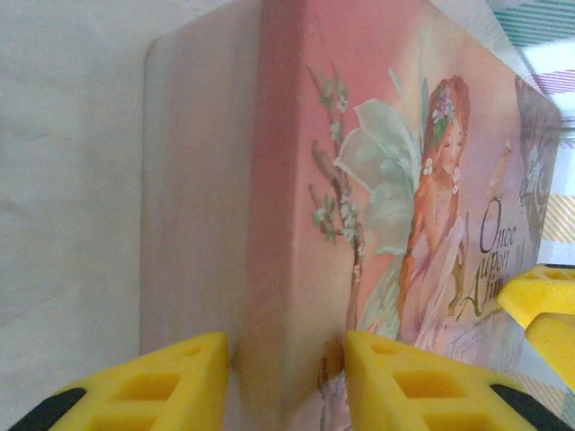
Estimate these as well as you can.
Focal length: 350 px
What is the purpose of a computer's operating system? An operating system manages the computer's hardware and provides services to the programs that run on it.
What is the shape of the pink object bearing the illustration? It is a rectangular block with slightly rounded edges.
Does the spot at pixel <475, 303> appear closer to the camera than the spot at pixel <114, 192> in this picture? No
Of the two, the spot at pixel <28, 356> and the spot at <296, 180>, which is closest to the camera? The spot at <296, 180>
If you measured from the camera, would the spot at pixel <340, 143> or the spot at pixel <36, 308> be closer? The spot at pixel <340, 143>
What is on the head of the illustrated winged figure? Flowers and leaves.
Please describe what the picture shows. The picture shows a pink, book-like object decorated with a red-haired fairy and the words "Once upon A" followed by partly hidden text, lying on a pale surface with yellow gripper parts in the foreground.
